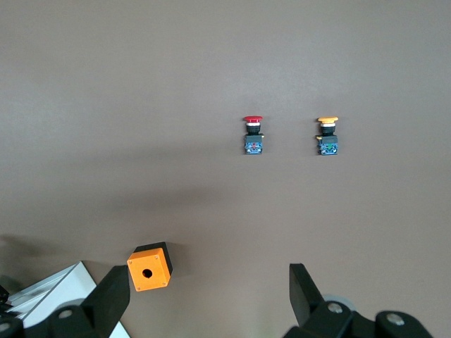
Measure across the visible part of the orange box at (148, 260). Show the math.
Actual span: about 9.7 cm
Opposite edges: (145, 245), (154, 288)
Apparent span = sqrt((154 - 145)^2 + (288 - 245)^2) = 44 px
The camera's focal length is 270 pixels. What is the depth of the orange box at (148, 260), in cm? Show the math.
Distance = focal length * actual span / apparent span = 270 * 9.7 / 44 = 59.5 cm
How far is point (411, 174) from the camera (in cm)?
59.6
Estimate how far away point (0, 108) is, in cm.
58.2
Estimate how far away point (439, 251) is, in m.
0.63
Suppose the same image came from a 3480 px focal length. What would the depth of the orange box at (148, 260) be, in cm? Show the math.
Distance = focal length * actual span / apparent span = 3480 * 9.7 / 44 = 767.2 cm
